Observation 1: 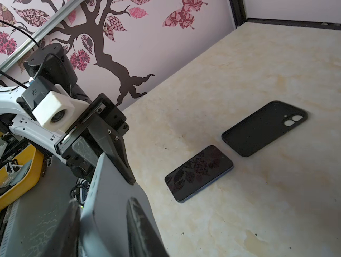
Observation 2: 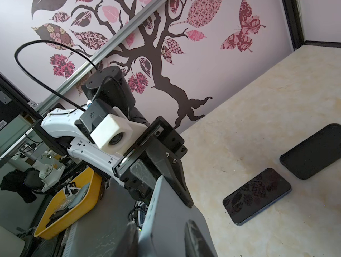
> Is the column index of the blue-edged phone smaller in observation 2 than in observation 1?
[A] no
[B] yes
A
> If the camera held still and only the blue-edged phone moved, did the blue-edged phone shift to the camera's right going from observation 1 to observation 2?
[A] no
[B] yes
B
